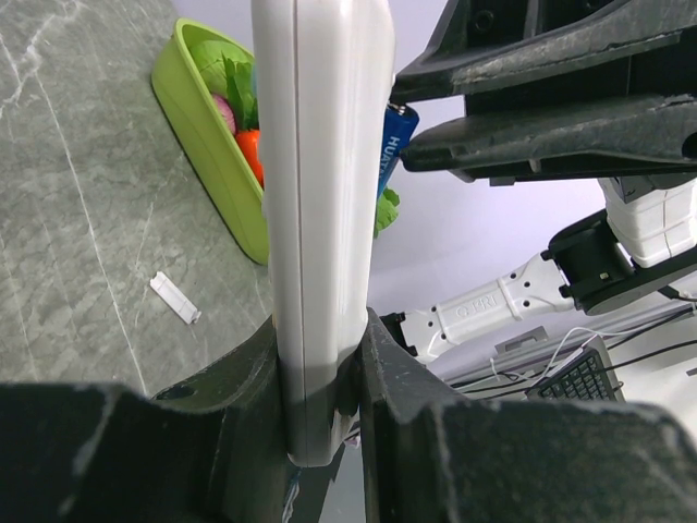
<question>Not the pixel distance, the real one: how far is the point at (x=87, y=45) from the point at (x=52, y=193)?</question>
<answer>Roughly 0.227 m</answer>
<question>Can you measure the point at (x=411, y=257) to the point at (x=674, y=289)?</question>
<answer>Roughly 0.425 m</answer>
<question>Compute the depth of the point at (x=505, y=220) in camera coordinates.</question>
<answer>Roughly 0.774 m</answer>
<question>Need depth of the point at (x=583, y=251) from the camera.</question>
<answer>Roughly 0.454 m</answer>
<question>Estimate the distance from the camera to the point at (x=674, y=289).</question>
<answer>Roughly 0.647 m</answer>
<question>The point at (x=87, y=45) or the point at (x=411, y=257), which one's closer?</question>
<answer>The point at (x=87, y=45)</answer>
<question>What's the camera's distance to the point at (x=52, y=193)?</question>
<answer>Roughly 0.352 m</answer>
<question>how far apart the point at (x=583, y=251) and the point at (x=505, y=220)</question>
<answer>Roughly 0.329 m</answer>
